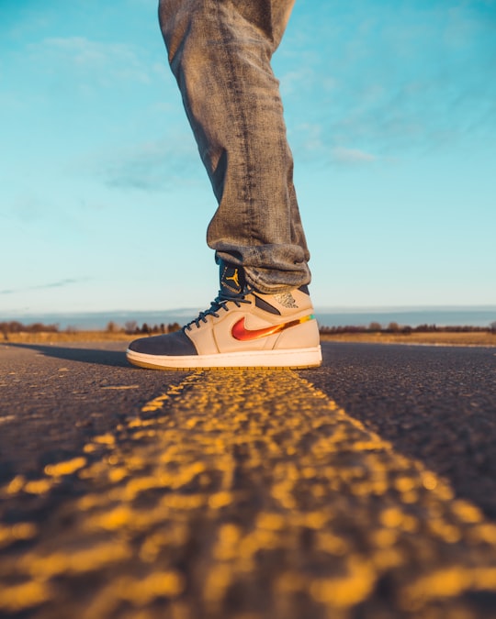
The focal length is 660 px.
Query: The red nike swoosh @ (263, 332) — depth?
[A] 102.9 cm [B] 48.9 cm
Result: A
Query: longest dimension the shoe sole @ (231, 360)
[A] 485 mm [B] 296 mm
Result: B
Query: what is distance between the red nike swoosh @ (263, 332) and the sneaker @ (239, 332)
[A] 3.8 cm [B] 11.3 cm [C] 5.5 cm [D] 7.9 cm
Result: A
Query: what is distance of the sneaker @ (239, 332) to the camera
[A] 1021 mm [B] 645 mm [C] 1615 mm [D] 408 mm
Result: A
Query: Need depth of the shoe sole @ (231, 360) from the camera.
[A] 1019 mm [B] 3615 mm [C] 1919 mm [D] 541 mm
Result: A
